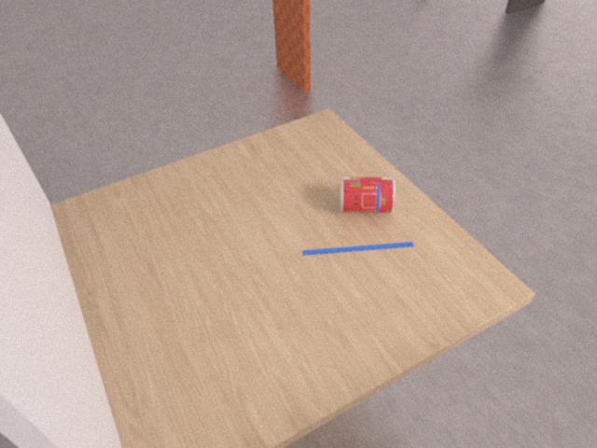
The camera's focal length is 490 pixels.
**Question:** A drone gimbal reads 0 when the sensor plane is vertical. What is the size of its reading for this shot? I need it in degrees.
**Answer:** 46

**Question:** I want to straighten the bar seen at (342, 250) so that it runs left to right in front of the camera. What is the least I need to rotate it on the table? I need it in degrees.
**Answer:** 5

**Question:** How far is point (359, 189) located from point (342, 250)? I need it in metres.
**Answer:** 0.128

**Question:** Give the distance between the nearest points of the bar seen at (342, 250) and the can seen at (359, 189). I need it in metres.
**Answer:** 0.071

